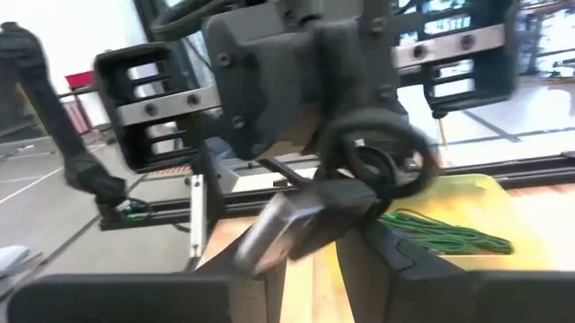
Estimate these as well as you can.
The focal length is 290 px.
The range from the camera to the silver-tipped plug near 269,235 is 0.07m.
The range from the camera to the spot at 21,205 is 3.16m.
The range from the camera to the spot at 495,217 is 0.43m.
